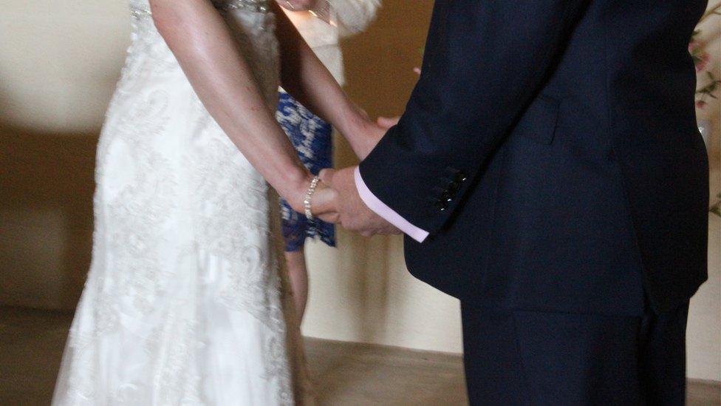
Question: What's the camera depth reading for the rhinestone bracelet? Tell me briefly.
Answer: Roughly 1.31 meters from the viewpoint.

